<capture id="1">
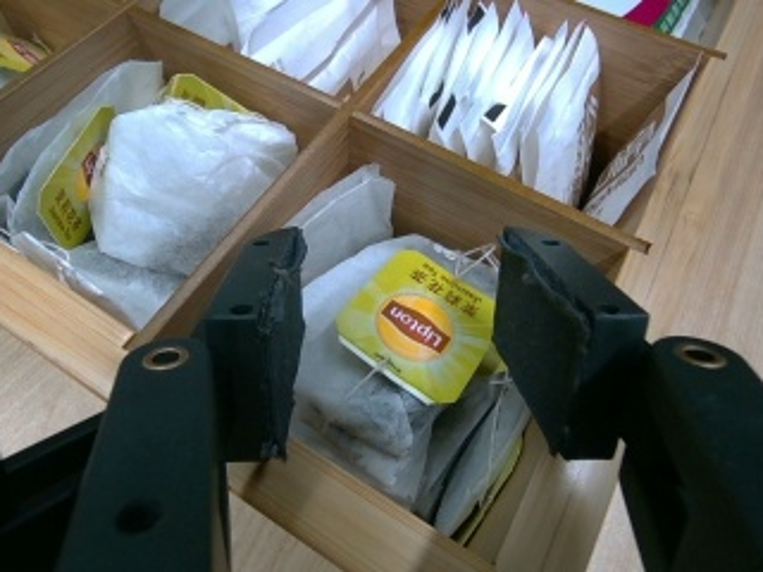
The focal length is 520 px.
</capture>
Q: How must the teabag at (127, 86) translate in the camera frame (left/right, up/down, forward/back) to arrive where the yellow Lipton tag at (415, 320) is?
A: 7 cm to the right, then 6 cm down, then 2 cm back
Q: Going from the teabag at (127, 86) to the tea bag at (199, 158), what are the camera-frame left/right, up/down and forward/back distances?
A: 2 cm to the right, then 2 cm down, then 0 cm back
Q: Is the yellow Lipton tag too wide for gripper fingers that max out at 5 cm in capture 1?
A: nope
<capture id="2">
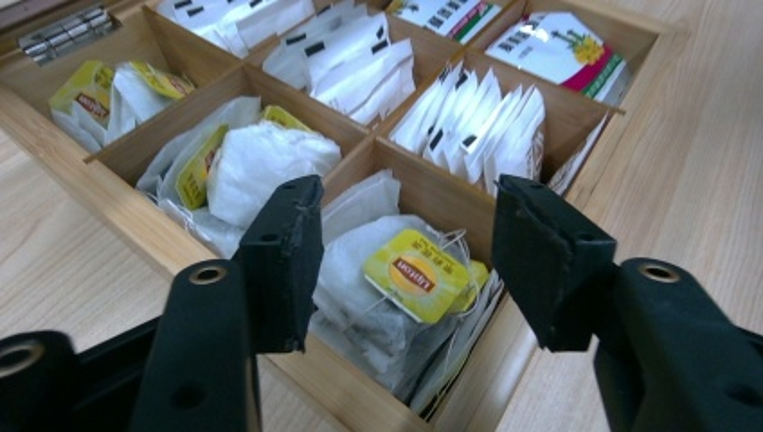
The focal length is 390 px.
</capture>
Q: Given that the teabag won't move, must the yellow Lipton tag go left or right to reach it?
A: left
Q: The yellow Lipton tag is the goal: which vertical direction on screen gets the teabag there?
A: down
